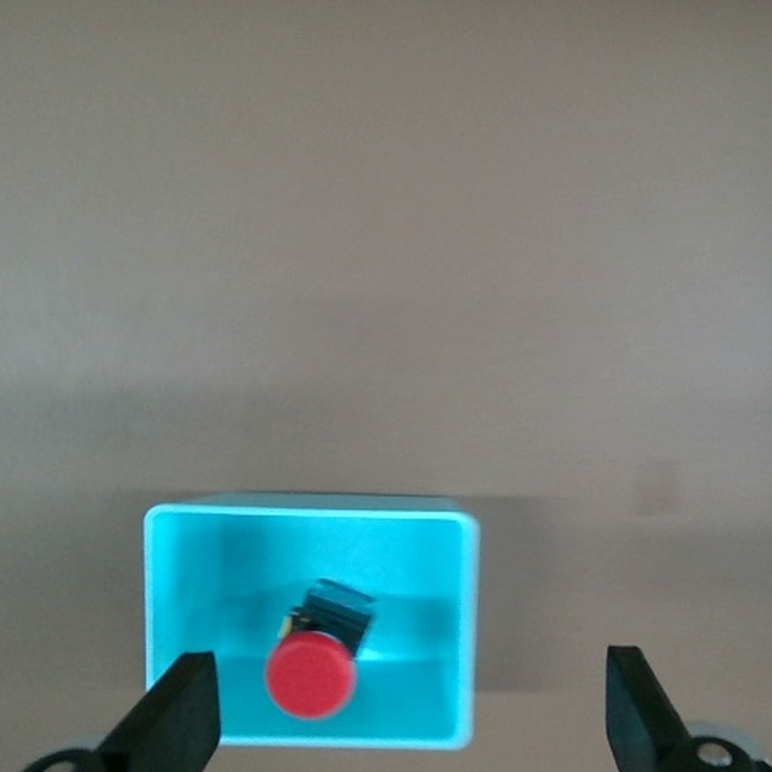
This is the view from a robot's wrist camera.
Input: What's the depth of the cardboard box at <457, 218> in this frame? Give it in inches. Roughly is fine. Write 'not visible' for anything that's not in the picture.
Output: not visible
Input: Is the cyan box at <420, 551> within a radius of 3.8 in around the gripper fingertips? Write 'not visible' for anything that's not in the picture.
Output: no
